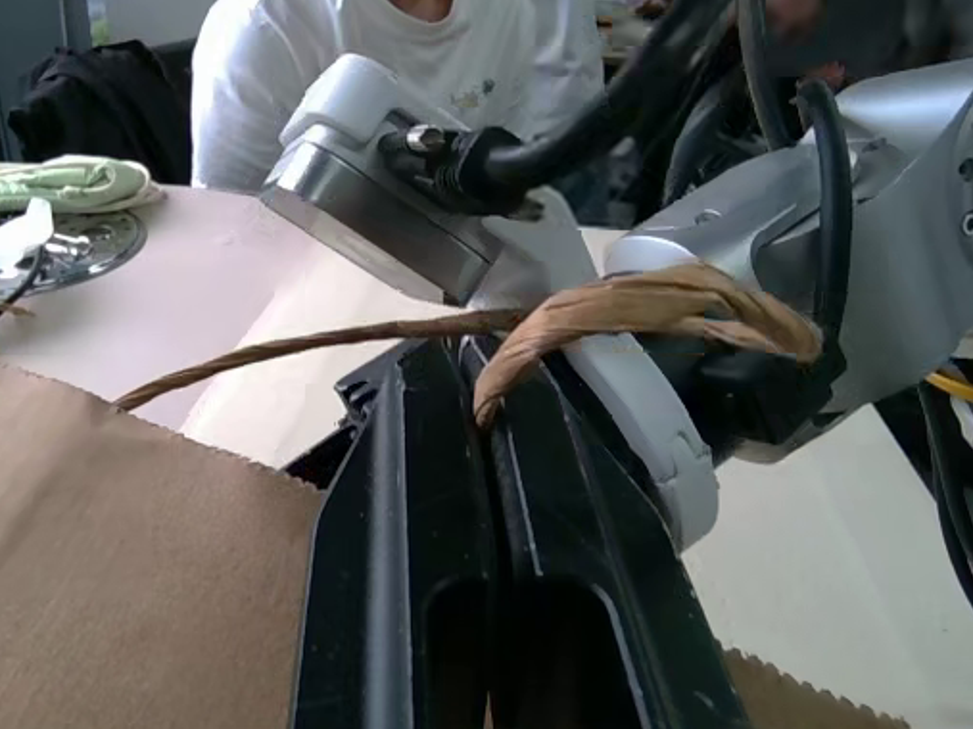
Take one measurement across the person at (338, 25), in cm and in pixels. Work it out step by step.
Physical size ~ 39.3 cm
Endpoints: (202, 25), (536, 25)
Apparent size = 536 - 202 = 334 px
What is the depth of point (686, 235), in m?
0.178
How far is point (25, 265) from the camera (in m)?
0.510
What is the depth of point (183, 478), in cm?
10.9
